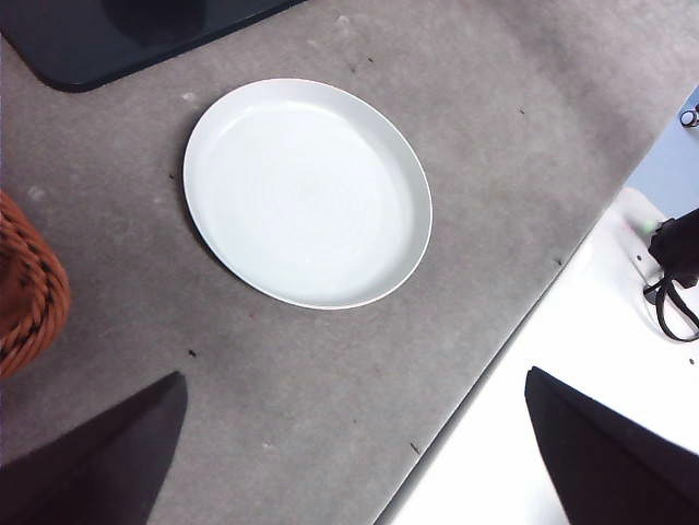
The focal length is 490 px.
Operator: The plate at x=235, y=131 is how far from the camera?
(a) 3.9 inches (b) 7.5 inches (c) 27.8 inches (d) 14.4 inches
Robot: d
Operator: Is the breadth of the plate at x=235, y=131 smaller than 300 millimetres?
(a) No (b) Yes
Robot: b
